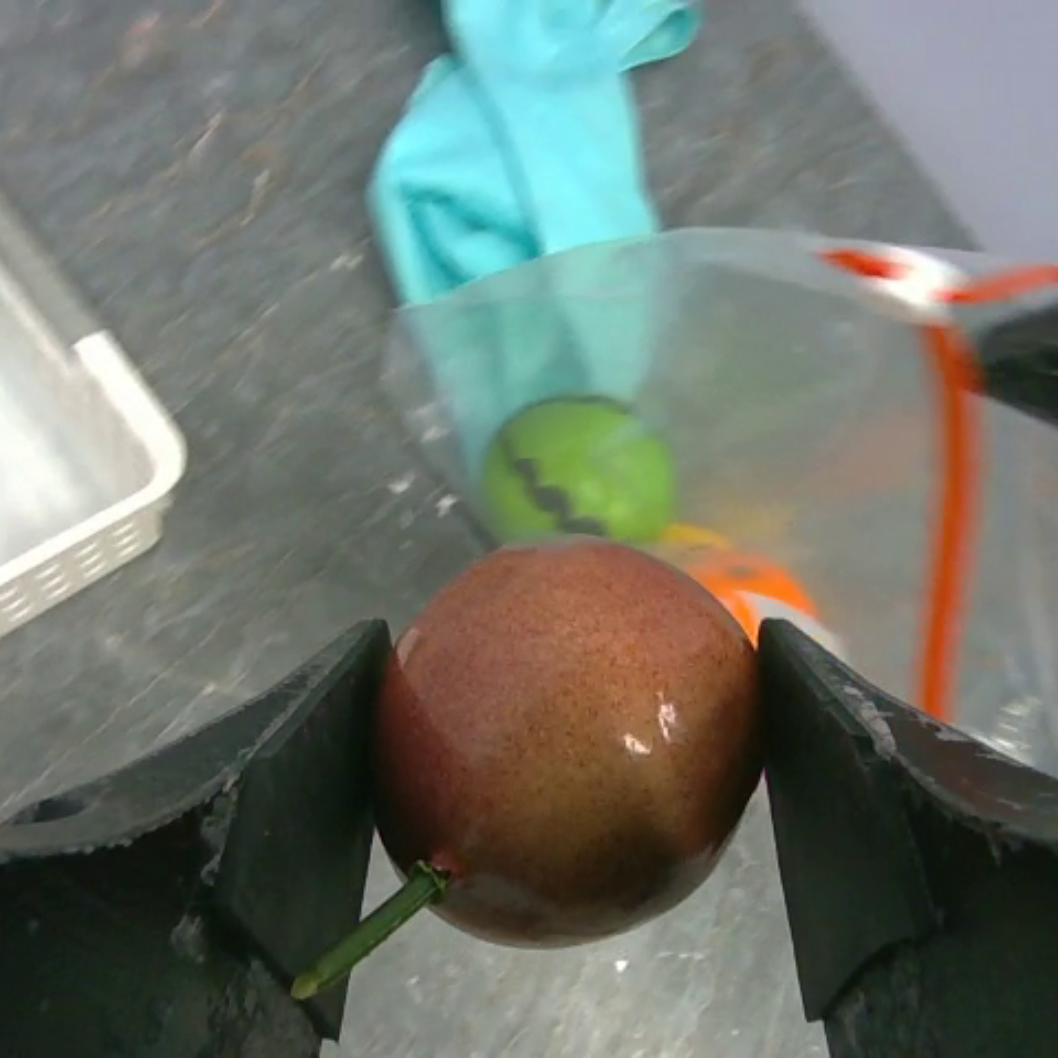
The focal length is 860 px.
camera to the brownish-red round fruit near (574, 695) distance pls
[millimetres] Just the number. 113
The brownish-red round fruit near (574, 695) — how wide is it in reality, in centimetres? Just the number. 6
